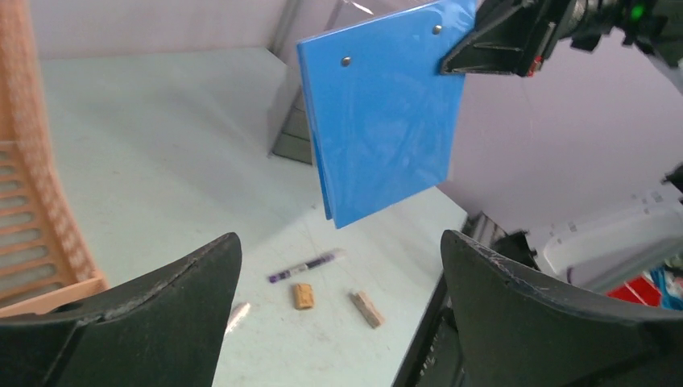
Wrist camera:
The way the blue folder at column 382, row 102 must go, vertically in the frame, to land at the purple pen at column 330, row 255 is down.
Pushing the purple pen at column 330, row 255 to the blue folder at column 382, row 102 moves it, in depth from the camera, closer
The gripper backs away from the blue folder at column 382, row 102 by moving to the left.
